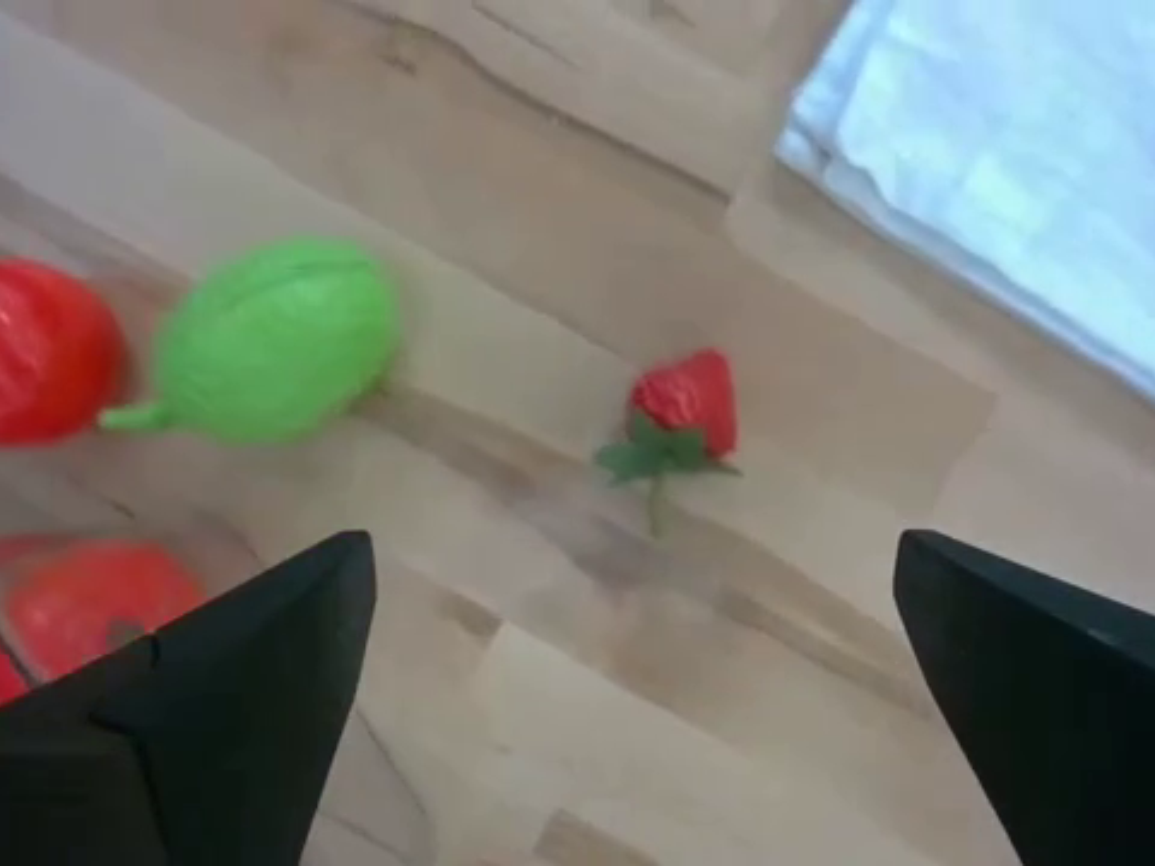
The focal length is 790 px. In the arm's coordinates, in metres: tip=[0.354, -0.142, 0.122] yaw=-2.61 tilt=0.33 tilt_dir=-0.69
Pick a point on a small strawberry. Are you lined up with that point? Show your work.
Small strawberry: pixel (679, 429)
Spot straight below the gripper: (667, 476)
Gap right in the image ~ 0.004 m
Gap up in the image ~ 0.015 m
Image right, in the arm's axes = (cos(yaw), sin(yaw)) = (cos(-2.61), sin(-2.61)) = (-0.862, -0.507)
Image up, in the arm's axes = (-sin(yaw), cos(yaw)) = (0.507, -0.862)
Move = gap right * image right + gap up * image up = 0.004 * (-0.862, -0.507) + 0.015 * (0.507, -0.862) = (0.004, -0.015) m
New position = tip + move = (0.354, -0.142) + (0.004, -0.015) = (0.358, -0.157) m
Distance to move = sqrt(0.004**2 + (-0.015)**2) = 0.016 m
Lined up (within 0.02 m)? 0.016 < 0.02, so yes
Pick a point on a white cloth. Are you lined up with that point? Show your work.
White cloth: pixel (1098, 147)
Spot straight below the gripper: (667, 476)
Gap right in the image ~ 0.118 m
Gap up in the image ~ 0.093 m
Image right, in the arm's axes = (cos(yaw), sin(yaw)) = (cos(-2.61), sin(-2.61)) = (-0.862, -0.507)
Image up, in the arm's axes = (-sin(yaw), cos(yaw)) = (0.507, -0.862)
Move = gap right * image right + gap up * image up = 0.118 * (-0.862, -0.507) + 0.093 * (0.507, -0.862) = (-0.055, -0.140) m
New position = tip + move = (0.354, -0.142) + (-0.055, -0.140) = (0.299, -0.282) m
Distance to move = sqrt((-0.055)**2 + (-0.140)**2) = 0.150 m
Lined up (within 0.02 m)? 0.150 >= 0.02, so no
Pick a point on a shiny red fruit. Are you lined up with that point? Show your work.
Shiny red fruit: pixel (6, 364)
Spot straight below the gripper: (667, 476)
Gap right in the image ~ -0.176 m
Gap up in the image ~ 0.030 m
Image right, in the arm's axes = (cos(yaw), sin(yaw)) = (cos(-2.61), sin(-2.61)) = (-0.862, -0.507)
Image up, in the arm's axes = (-sin(yaw), cos(yaw)) = (0.507, -0.862)
Move = gap right * image right + gap up * image up = -0.176 * (-0.862, -0.507) + 0.030 * (0.507, -0.862) = (0.167, 0.063) m
New position = tip + move = (0.354, -0.142) + (0.167, 0.063) = (0.521, -0.079) m
Distance to move = sqrt(0.167**2 + 0.063**2) = 0.178 m
Lined up (within 0.02 m)? 0.178 >= 0.02, so no
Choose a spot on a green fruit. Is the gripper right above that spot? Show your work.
Green fruit: pixel (280, 337)
Spot straight below the gripper: (667, 476)
Gap right in the image ~ -0.097 m
Gap up in the image ~ 0.037 m
Image right, in the arm's axes = (cos(yaw), sin(yaw)) = (cos(-2.61), sin(-2.61)) = (-0.862, -0.507)
Image up, in the arm's axes = (-sin(yaw), cos(yaw)) = (0.507, -0.862)
Move = gap right * image right + gap up * image up = -0.097 * (-0.862, -0.507) + 0.037 * (0.507, -0.862) = (0.102, 0.017) m
New position = tip + move = (0.354, -0.142) + (0.102, 0.017) = (0.456, -0.125) m
Distance to move = sqrt(0.102**2 + 0.017**2) = 0.103 m
Lined up (within 0.02 m)? 0.103 >= 0.02, so no
